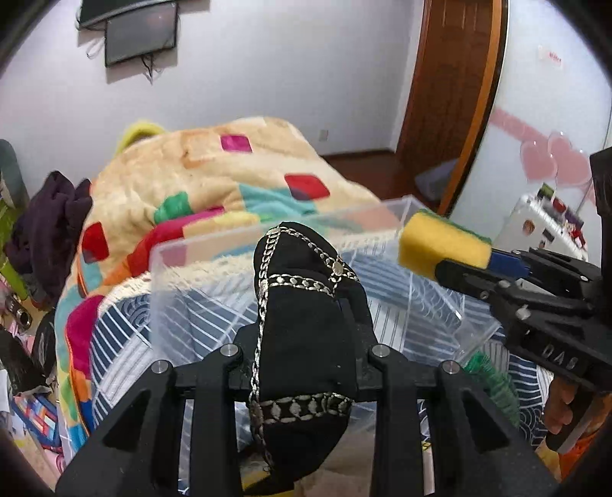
**Question:** does point (366, 283) sit further than 0.5 m away from the lens
Yes or no?
**Answer:** No

**Question:** What distance separates point (403, 323) from the camera? A rough figure will do.
**Answer:** About 0.21 m

**Question:** Of the two, point (254, 64) and point (108, 271), which is closest to the camera?
**Answer:** Point (108, 271)

**Question:** What is the distance between the camera and point (497, 264)? A rough figure will do.
**Answer:** About 0.12 m

**Question:** What is the depth value of point (401, 223)? A rough figure will do.
**Answer:** About 0.26 m

**Question:** What is the depth value of point (472, 268)? A rough figure will do.
**Answer:** About 0.11 m

